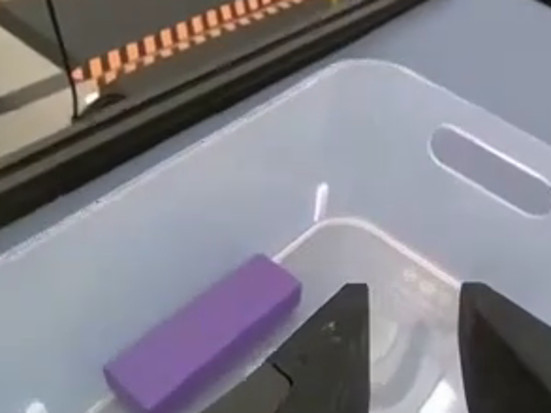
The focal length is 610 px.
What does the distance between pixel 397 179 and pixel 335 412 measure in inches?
8.12

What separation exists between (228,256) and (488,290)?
0.166 meters

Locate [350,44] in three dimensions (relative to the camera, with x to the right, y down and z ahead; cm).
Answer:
(5.0, -10.6, 39.6)

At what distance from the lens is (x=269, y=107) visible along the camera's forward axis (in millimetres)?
224

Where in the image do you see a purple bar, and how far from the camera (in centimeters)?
[204,336], 21.9 centimeters

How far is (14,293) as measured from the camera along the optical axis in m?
0.172

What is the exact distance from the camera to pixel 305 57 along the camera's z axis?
367mm

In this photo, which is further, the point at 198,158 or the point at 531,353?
the point at 198,158

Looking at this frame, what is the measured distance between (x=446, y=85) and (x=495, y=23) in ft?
0.331

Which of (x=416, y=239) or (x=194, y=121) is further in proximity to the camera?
(x=194, y=121)

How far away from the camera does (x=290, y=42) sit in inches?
14.31

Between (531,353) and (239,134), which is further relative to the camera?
(239,134)

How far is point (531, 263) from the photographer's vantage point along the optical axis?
9.30 inches

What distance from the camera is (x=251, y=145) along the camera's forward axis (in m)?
0.226

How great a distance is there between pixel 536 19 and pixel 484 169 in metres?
0.278

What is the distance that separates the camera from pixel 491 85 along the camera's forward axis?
0.380 meters

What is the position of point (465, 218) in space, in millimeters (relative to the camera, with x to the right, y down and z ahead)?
(80, 5, 248)

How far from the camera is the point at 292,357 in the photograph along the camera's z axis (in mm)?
76
